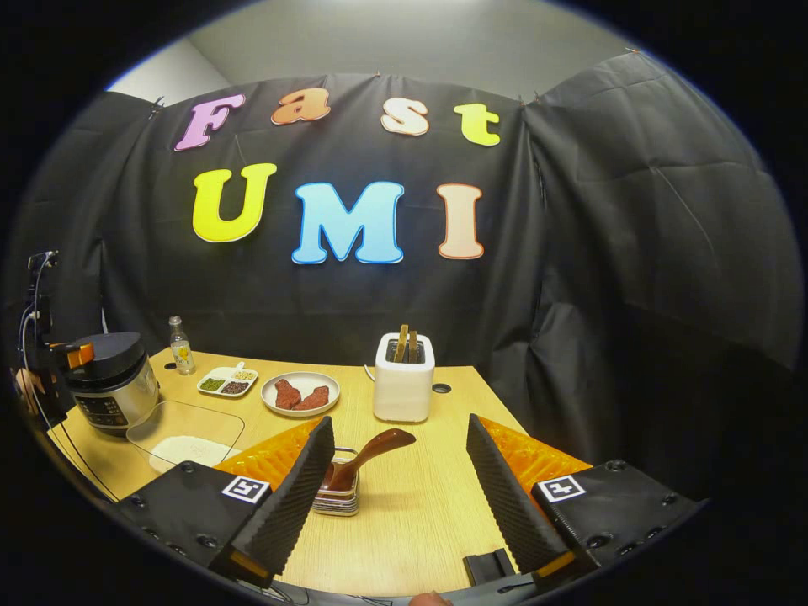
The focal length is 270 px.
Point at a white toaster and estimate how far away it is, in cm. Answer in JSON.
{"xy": [403, 388], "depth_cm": 50.3}
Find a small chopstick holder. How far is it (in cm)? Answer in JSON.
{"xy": [337, 498], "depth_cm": 23.5}
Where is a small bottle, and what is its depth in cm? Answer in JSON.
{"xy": [178, 345], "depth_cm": 57.8}
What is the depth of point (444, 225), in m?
0.86
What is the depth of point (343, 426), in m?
0.51
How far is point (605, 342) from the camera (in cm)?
57.4
